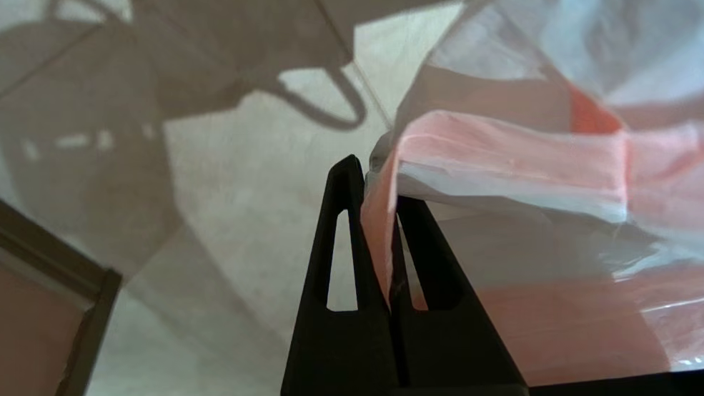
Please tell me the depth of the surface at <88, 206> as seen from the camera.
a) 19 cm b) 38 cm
b) 38 cm

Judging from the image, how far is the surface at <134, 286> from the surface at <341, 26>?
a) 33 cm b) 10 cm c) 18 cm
a) 33 cm

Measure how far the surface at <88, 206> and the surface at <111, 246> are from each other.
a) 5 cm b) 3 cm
a) 5 cm

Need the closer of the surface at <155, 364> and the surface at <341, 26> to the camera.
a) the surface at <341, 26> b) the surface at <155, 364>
a) the surface at <341, 26>

